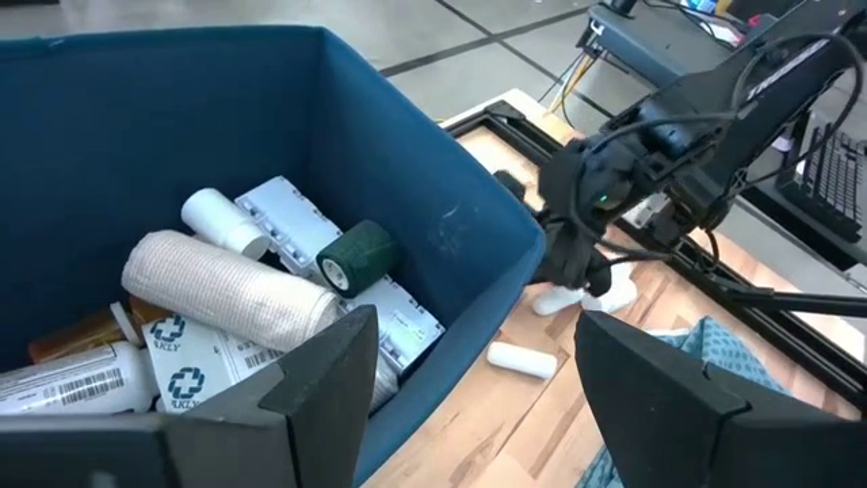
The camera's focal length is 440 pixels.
The side offset from the fingertips to the gauze roll at pixel column 232, row 288 works out to 168 millimeters to the left.
In the pointing direction, the distance still to close between the jaws and the gauze roll at pixel column 232, row 288 is 208 millimeters.
